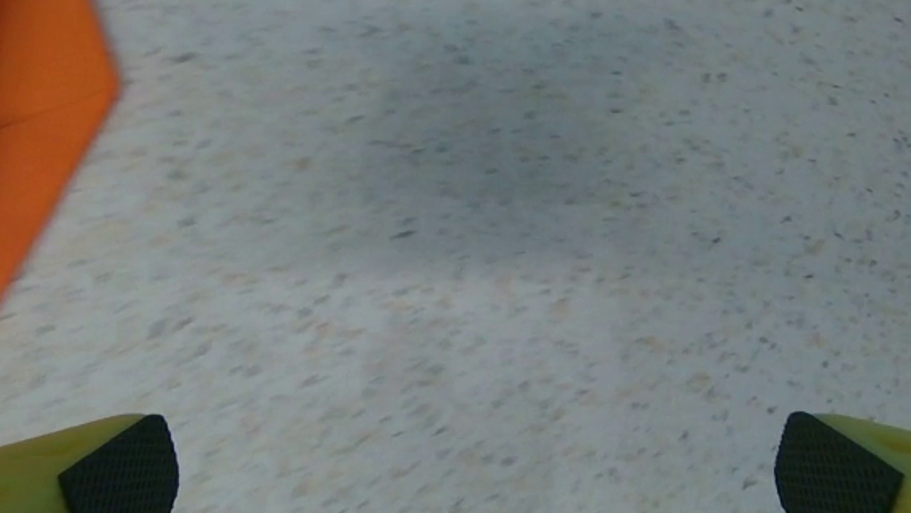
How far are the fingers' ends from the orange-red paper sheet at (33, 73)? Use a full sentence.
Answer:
Distance from the claw tips to the orange-red paper sheet at (33, 73) is estimated at 21.5 centimeters.
